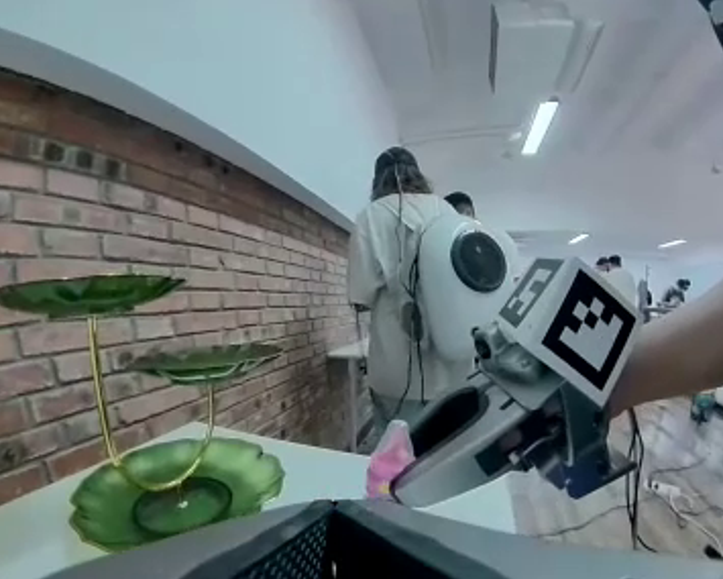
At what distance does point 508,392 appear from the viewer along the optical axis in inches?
7.21

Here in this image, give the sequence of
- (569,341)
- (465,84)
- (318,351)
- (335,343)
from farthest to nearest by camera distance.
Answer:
(465,84) → (335,343) → (318,351) → (569,341)

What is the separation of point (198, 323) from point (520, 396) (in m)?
0.781

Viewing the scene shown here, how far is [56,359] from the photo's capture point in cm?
38.4

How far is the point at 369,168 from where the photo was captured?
2037 millimetres

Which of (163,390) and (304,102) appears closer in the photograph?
(163,390)

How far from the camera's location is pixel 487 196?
4128 mm

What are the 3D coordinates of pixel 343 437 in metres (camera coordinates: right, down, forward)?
(-0.100, 0.884, 1.704)

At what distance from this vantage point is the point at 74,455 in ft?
1.216

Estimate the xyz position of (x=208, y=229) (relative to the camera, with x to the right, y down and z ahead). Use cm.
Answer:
(-42.3, -18.2, 81.5)

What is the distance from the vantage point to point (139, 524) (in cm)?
21.1

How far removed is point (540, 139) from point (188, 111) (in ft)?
12.697

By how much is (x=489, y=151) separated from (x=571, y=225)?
159.2cm

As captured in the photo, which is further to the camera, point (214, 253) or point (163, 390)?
point (214, 253)

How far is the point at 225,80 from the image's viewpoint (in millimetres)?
695

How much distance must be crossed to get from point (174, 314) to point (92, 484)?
48.7 centimetres

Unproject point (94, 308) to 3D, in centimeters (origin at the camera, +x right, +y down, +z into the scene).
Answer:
(-21.0, 0.6, 19.5)

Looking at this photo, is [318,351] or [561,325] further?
[318,351]

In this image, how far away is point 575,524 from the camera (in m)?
1.021

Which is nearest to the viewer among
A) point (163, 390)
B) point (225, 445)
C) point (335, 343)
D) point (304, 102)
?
point (225, 445)

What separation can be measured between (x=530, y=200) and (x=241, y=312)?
14.233 ft

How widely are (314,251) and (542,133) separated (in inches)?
125.11

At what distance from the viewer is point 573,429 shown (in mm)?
150
